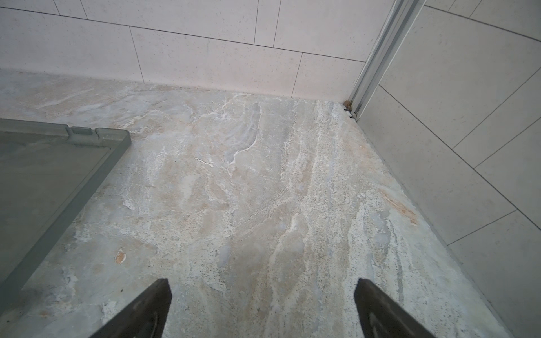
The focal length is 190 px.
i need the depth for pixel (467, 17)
25.5 cm.
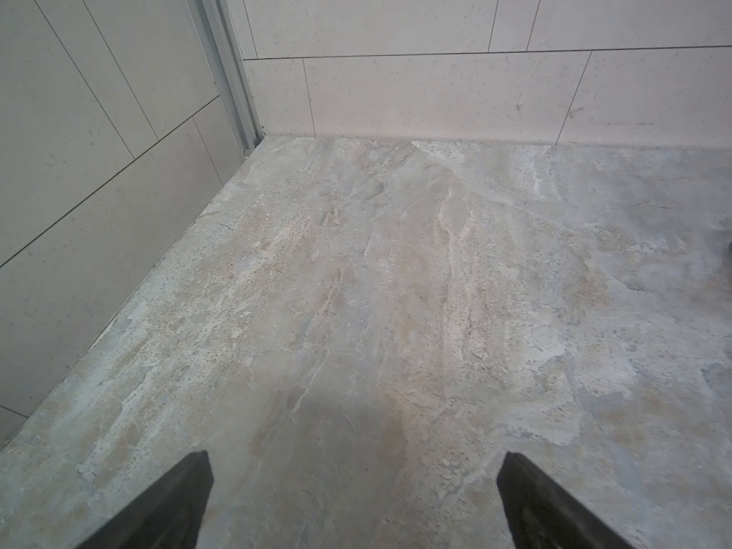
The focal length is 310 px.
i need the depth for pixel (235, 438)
16.8 cm.
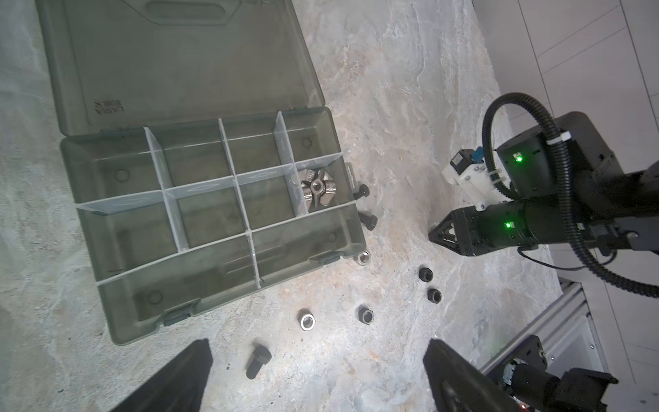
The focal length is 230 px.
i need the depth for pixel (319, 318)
34.3 cm.
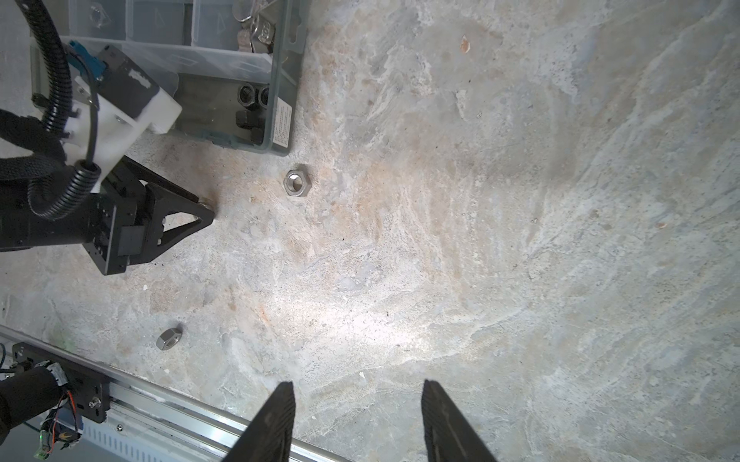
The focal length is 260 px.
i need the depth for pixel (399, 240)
25.1 cm.
